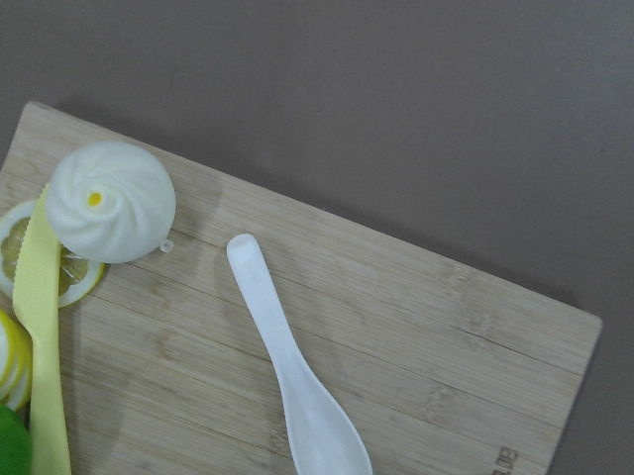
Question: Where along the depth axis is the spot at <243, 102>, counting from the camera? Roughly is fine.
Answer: About 0.26 meters

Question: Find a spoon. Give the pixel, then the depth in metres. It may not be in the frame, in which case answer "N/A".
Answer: <292, 380>, 0.23 meters

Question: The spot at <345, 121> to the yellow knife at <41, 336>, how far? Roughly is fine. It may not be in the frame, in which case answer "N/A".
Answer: About 0.20 meters

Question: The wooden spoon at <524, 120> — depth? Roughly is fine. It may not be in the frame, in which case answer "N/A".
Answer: N/A

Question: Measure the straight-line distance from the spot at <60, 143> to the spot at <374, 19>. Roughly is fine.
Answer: About 0.18 meters

